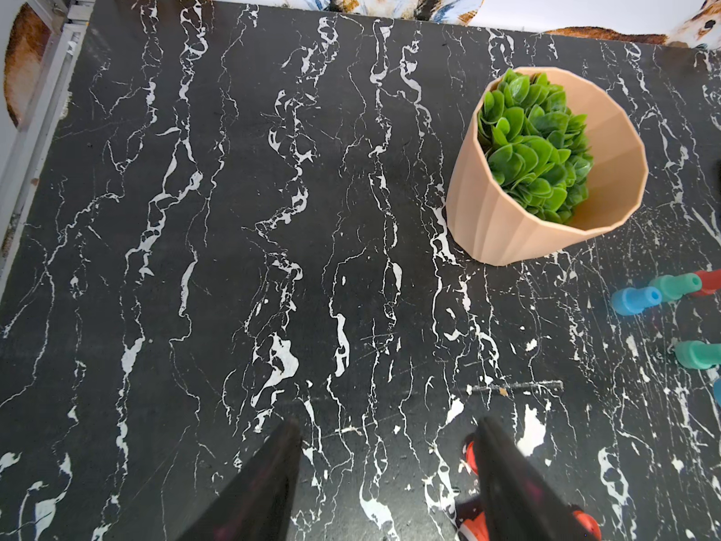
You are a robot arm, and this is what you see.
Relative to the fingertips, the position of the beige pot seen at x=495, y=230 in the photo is higher.
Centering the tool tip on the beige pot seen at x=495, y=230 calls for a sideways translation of 8 centimetres to the right.
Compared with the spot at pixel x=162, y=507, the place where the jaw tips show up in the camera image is higher.
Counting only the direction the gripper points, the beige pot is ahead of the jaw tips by 16 centimetres.
